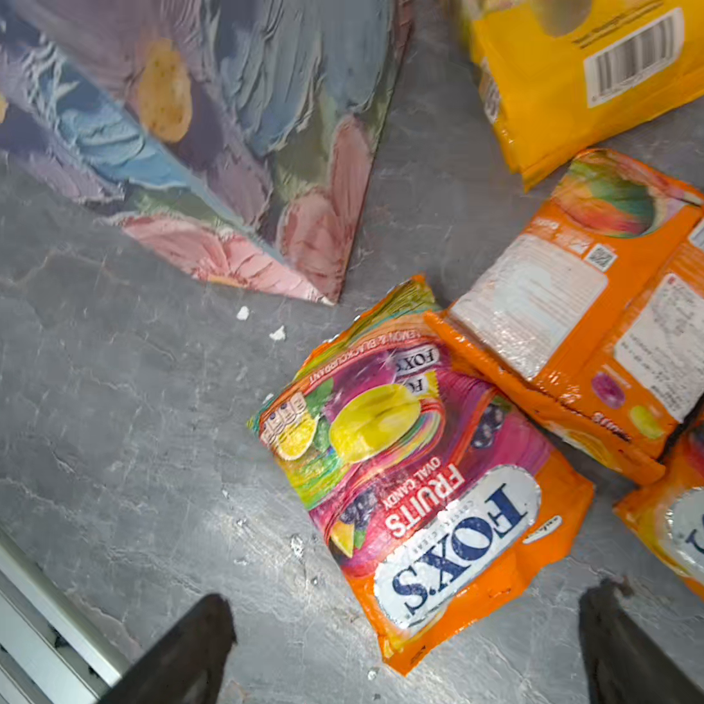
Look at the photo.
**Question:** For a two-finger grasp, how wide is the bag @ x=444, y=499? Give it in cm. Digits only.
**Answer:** 15.8

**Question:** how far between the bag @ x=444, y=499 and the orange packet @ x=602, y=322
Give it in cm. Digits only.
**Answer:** 11.5

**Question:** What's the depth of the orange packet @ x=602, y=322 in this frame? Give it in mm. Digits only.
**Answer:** 221

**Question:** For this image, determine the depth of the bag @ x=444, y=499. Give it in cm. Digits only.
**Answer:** 21.4

